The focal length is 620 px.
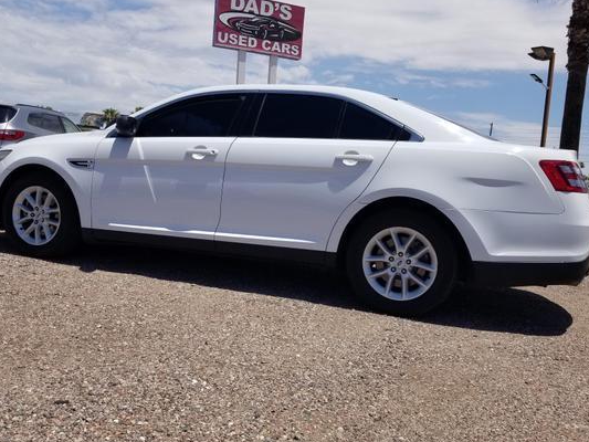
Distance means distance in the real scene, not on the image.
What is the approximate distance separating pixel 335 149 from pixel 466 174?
973 millimetres

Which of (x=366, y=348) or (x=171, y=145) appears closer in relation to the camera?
(x=366, y=348)

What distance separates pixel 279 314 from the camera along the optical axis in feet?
14.0

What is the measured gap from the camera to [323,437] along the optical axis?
2604 mm

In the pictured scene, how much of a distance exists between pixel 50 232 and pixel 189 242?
137cm

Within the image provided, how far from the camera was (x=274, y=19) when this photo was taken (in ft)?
72.4

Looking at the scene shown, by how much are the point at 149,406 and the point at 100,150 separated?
3.18 metres

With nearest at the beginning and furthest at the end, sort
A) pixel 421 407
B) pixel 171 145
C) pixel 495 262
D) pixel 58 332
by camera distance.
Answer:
pixel 421 407, pixel 58 332, pixel 495 262, pixel 171 145

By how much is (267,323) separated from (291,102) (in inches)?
73.7

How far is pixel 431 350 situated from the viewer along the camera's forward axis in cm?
375

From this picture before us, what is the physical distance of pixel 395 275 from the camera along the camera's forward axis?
444cm

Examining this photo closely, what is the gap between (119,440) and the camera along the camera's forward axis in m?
2.45

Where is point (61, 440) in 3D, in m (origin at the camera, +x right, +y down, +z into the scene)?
(-0.90, 0.85, 2.42)

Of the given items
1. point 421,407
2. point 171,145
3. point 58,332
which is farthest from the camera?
point 171,145

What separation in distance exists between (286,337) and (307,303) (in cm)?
86

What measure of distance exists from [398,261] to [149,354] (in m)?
1.92

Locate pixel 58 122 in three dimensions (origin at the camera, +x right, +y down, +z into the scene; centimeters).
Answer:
(-463, -194, 1209)

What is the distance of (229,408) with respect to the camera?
279 cm

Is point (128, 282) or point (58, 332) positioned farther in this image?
point (128, 282)

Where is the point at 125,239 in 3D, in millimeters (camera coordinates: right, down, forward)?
(-1434, 154, 5258)

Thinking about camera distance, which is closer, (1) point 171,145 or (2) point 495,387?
(2) point 495,387

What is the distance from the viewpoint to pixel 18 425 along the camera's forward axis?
2495 millimetres

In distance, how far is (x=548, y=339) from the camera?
4189 millimetres
